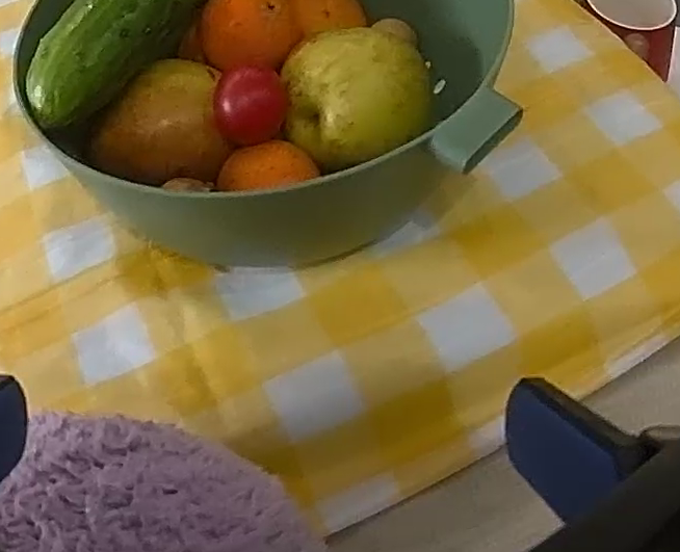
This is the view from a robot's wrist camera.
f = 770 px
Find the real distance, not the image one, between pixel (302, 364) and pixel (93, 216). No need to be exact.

roughly 117 mm

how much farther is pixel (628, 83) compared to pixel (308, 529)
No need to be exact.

By about 145 mm.

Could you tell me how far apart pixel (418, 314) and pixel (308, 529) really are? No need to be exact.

Estimated: 108 mm.

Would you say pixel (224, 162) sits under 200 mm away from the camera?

No

